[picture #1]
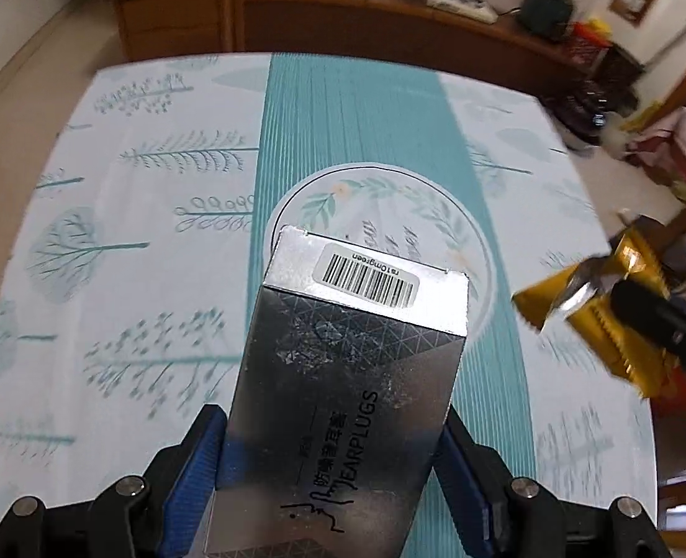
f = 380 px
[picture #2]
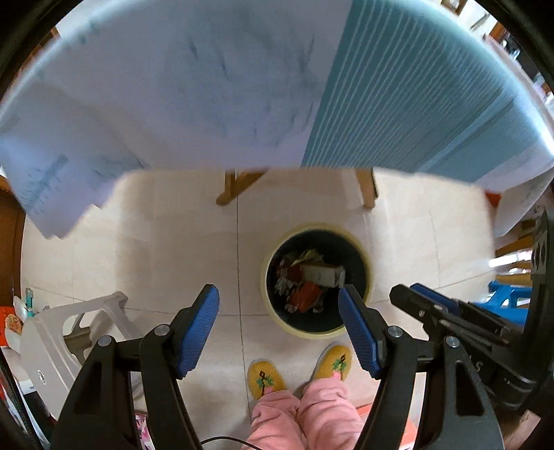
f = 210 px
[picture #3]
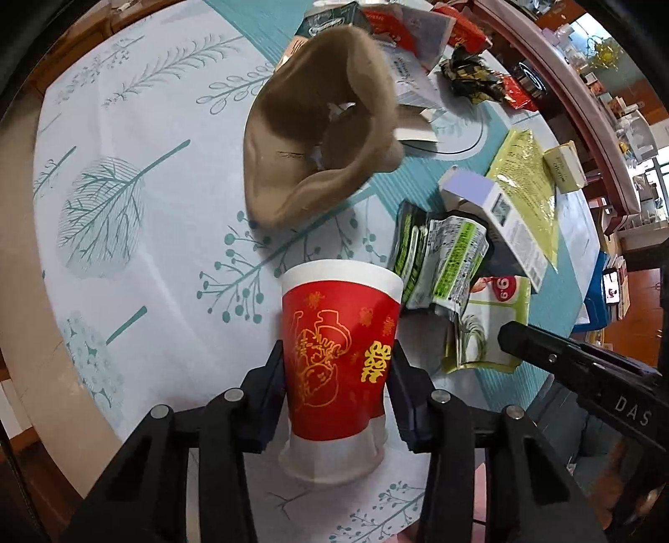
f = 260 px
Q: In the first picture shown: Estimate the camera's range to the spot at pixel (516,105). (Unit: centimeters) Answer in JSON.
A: {"value_cm": 48.0}
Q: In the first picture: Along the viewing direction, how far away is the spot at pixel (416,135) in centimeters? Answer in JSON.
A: {"value_cm": 39.9}
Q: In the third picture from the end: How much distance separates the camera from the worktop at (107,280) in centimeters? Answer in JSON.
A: {"value_cm": 26.9}
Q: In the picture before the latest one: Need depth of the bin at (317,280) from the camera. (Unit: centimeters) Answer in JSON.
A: {"value_cm": 54.0}
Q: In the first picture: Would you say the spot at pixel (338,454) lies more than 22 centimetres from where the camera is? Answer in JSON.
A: {"value": false}
